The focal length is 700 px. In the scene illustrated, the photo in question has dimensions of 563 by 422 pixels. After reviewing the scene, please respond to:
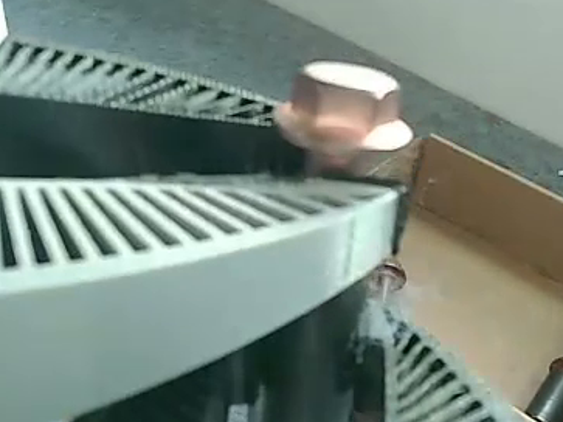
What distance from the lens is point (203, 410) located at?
9.6cm

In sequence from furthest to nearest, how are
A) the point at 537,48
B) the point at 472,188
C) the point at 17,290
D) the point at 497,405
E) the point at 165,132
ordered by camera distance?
the point at 537,48 > the point at 472,188 > the point at 165,132 > the point at 497,405 > the point at 17,290

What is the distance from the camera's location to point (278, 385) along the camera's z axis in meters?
0.113

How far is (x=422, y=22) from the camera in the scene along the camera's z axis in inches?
22.76

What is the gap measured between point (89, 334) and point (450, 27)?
1.767ft

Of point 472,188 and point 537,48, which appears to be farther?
point 537,48

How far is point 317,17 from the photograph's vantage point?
0.664m

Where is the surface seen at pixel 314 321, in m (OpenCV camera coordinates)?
(0.005, 0.017, 0.106)

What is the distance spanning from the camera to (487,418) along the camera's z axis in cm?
9.2

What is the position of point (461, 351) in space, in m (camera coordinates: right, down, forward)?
(0.094, 0.073, 0.362)

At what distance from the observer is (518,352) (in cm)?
36.4

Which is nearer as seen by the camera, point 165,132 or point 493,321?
point 165,132

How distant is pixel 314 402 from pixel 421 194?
346mm

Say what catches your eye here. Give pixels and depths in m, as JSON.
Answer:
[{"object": "sleeve", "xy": [295, 363], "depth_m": 0.110}]

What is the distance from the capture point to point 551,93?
0.518 metres

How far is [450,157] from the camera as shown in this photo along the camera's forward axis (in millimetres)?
419

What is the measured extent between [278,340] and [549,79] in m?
0.470

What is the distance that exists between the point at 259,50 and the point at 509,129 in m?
0.240
